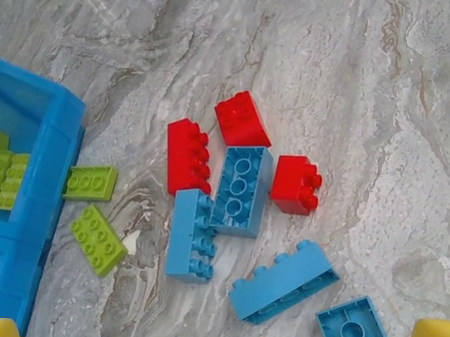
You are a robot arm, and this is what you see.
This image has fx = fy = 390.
Using the green brick at pixel <104, 249> as the anchor, say whether the red lego at pixel <238, 117> is right or left of it in the image.
Right

Is the green brick at pixel <104, 249> narrower than a width of 3 in?
Yep

I need the green brick at pixel <104, 249> at the square blue brick at pixel <247, 168>. Do I move it left or right in the picture?
Right

Should the square blue brick at pixel <247, 168> go down or up in the frame in order to reach the red lego at pixel <238, 117>?
Up

From what you can see on screen, is the green brick at pixel <104, 249> up or down from the square blue brick at pixel <247, 168>?
Down

